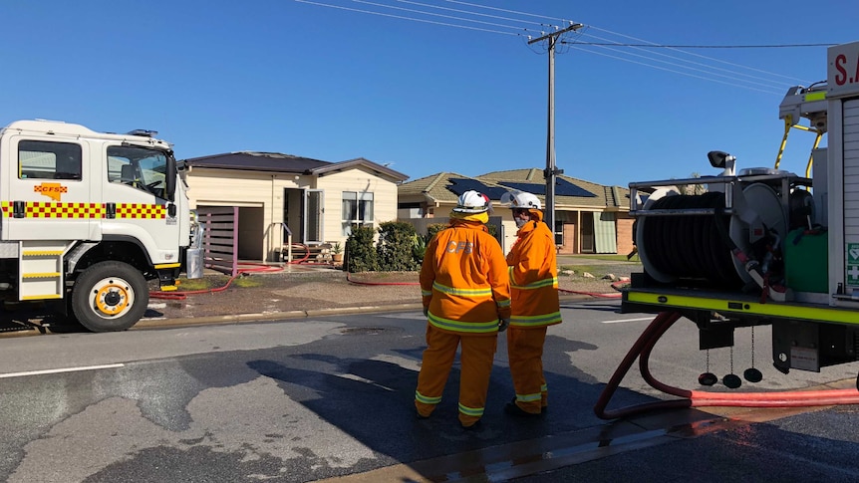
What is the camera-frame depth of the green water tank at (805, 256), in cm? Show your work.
Edge pixels: (805, 229), (805, 292)
Actual size across the view: about 37.5 cm
Size in pixels = 292 - 229 = 63 px
Focal length: about 640 px
Distance from the camera = focal length * actual size / size in pixels = 640 * 37.5 / 63 = 381.0 cm
